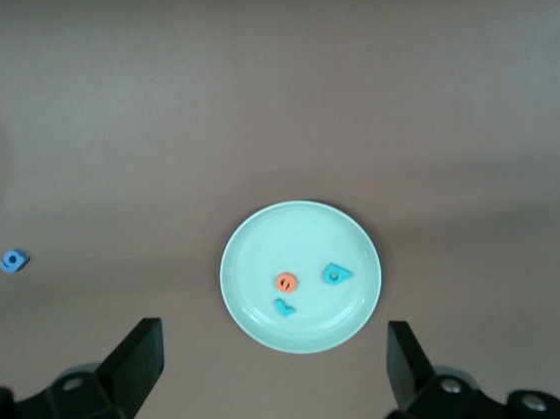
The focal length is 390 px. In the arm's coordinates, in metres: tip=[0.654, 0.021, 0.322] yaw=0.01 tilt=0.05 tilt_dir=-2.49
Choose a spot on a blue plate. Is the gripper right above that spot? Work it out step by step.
Blue plate: at (306, 239)
Going straight down, the gripper lands at: (302, 202)
Offset right in the picture ≈ 0.003 m
Offset up in the picture ≈ -0.051 m
Picture right, in the arm's axes = (cos(yaw), sin(yaw)) = (cos(0.01), sin(0.01)) = (1.000, 0.010)
Picture up, in the arm's axes = (-sin(yaw), cos(yaw)) = (-0.010, 1.000)
Move = offset right × picture right + offset up × picture up = 0.003 × (1.000, 0.010) + (-0.051) × (-0.010, 1.000) = (0.004, -0.051) m
Target = tip + move = (0.654, 0.021) + (0.004, -0.051) = (0.658, -0.030) m
Distance to move = √(0.004² + (-0.051)²) = 0.051 m
Lined up (within 0.02 m)? 0.051 ≥ 0.02, so no
